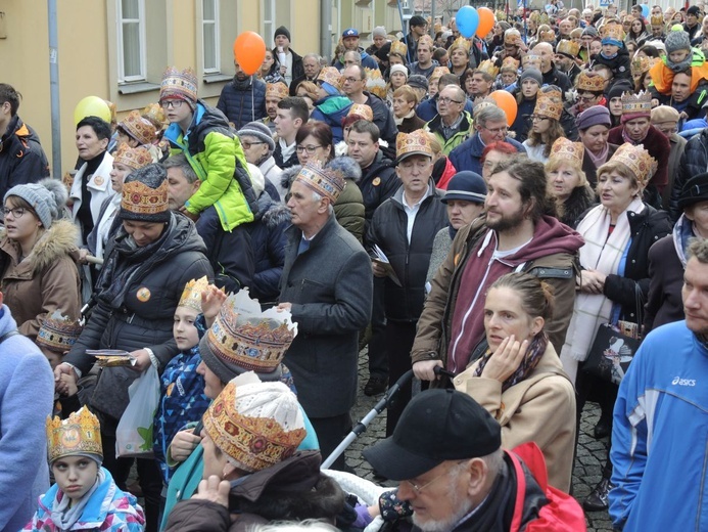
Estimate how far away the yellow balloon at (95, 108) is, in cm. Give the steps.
Endpoints: (73, 113), (111, 113)
Real size ≈ 36.4 cm
Size in the image = 111 − 73 = 38 px
Focal length ≈ 1000 px
Distance = focal length × real size / size in the image = 1000 × 36.4 / 38 = 957.9 cm
